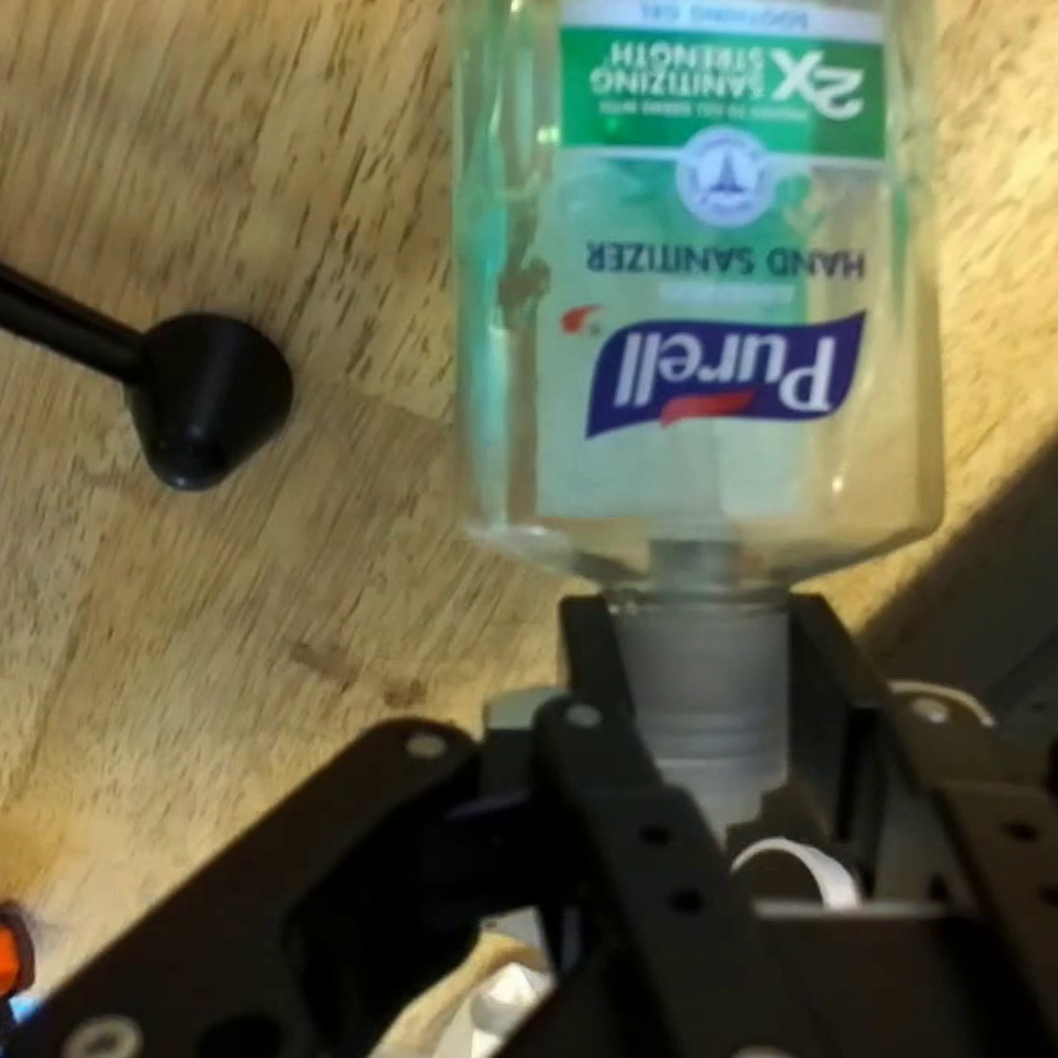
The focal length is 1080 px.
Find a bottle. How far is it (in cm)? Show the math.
Position in the image: (695, 159)
Opposite edges: (458, 414), (937, 402)
Apparent size = √((937 − 458)² + (414 − 402)²) = 479 px
True size ≈ 6.7 cm
Depth = focal length × true size / apparent size = 1080 × 6.7 / 479 = 15.1 cm
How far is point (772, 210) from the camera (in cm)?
13.9
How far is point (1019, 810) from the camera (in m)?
0.10
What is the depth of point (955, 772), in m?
0.11
